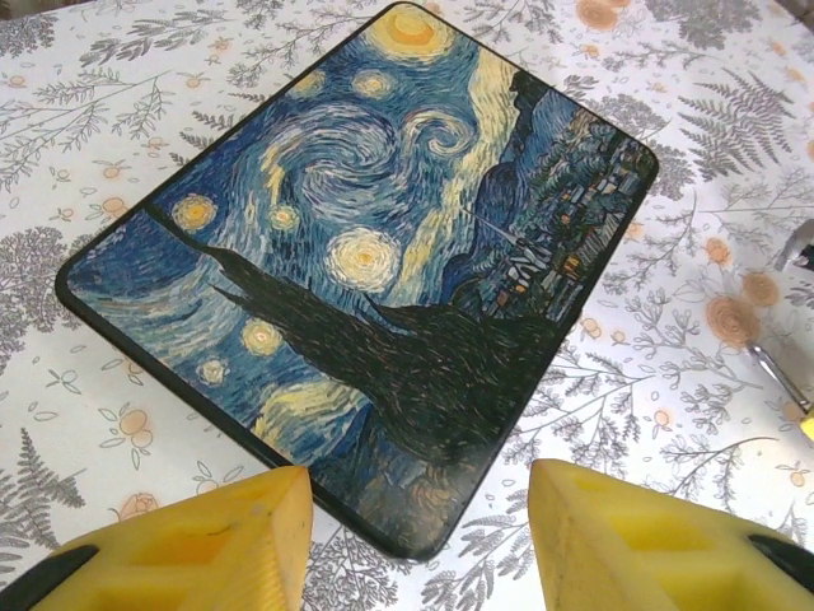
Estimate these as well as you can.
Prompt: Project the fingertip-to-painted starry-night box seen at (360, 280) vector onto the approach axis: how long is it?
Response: approx. 0.122 metres

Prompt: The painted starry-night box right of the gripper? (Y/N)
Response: N

